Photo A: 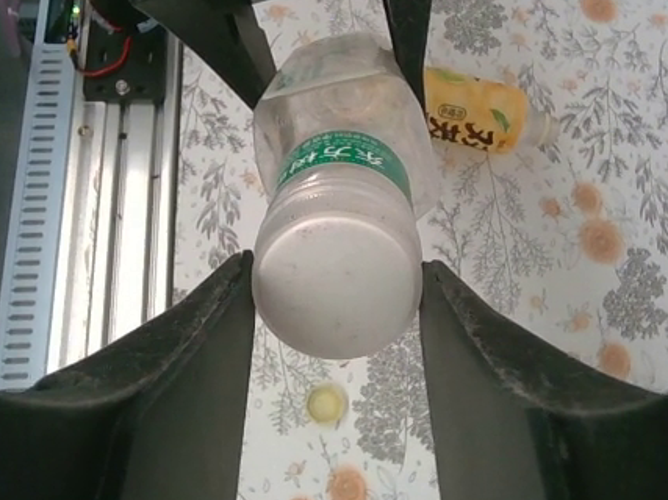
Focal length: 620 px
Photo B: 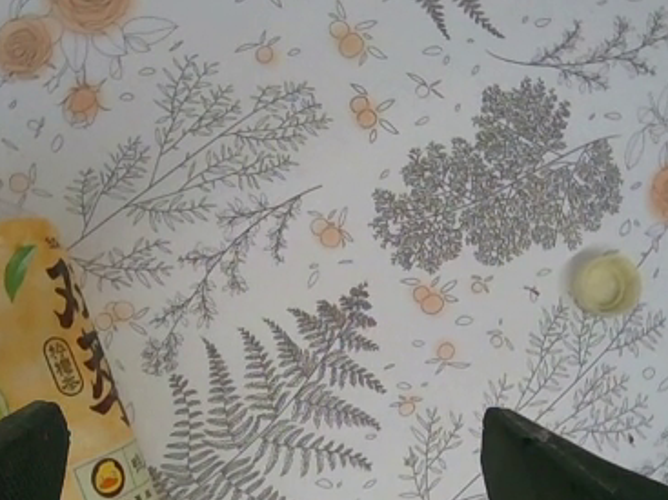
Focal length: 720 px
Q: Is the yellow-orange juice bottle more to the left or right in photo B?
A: left
